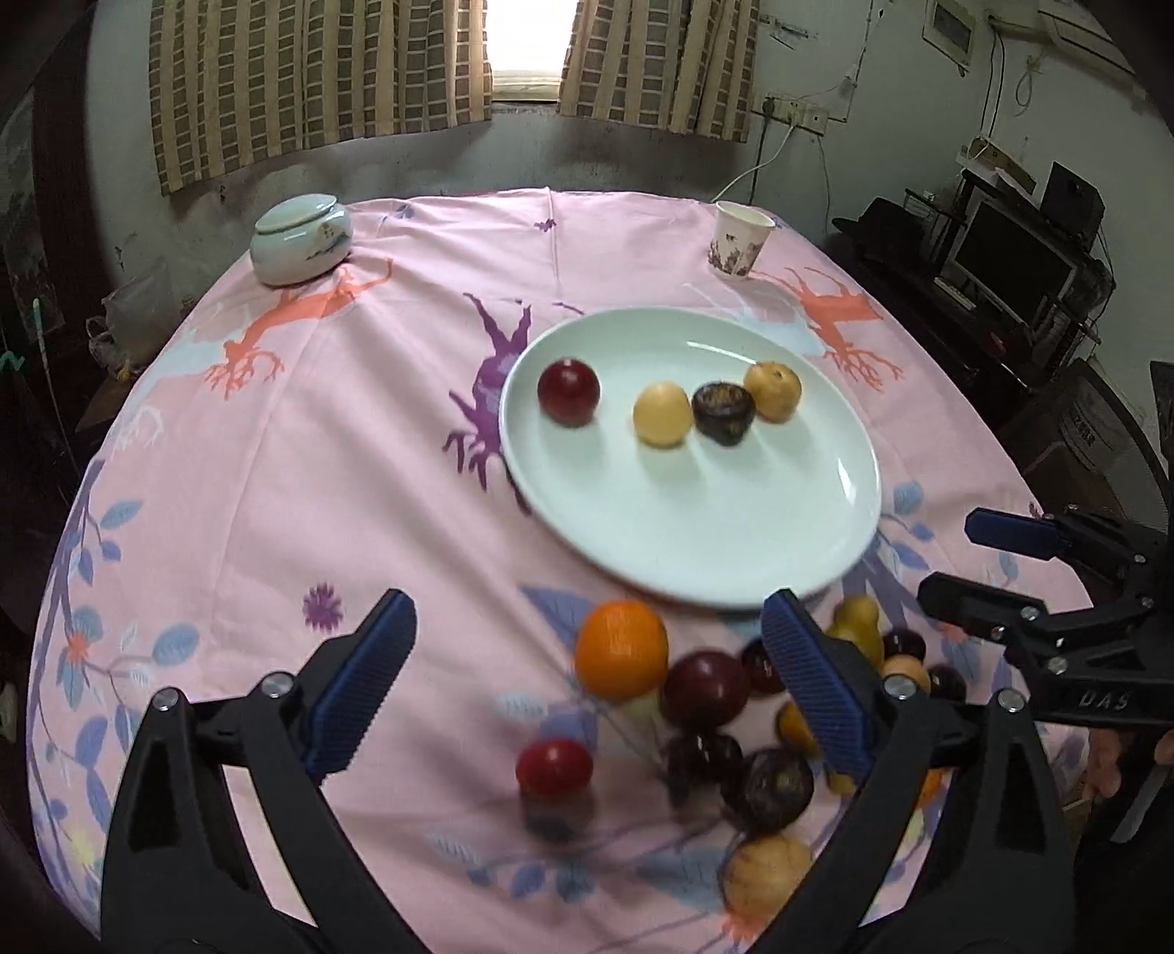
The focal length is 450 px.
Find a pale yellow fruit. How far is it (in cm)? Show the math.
Location: (662, 413)
Edge pixels: (654, 382), (669, 448)
Size in pixels = √((669 − 654)² + (448 − 382)²) = 68 px
Actual size ≈ 4.3 cm
Distance from the camera = focal length × actual size / size in pixels = 450 × 4.3 / 68 = 28.5 cm
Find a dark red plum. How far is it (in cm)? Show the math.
Location: (569, 392)
Edge pixels: (555, 423), (580, 361)
Size in pixels = √((580 − 555)² + (423 − 361)²) = 67 px
Actual size ≈ 4.2 cm
Distance from the camera = focal length × actual size / size in pixels = 450 × 4.2 / 67 = 28.2 cm
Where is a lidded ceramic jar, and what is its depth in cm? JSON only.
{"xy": [301, 238], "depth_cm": 38.4}
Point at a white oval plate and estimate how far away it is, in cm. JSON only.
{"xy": [734, 528], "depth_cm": 25.5}
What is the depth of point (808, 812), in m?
0.150
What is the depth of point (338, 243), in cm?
42.4
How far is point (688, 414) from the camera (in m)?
0.279
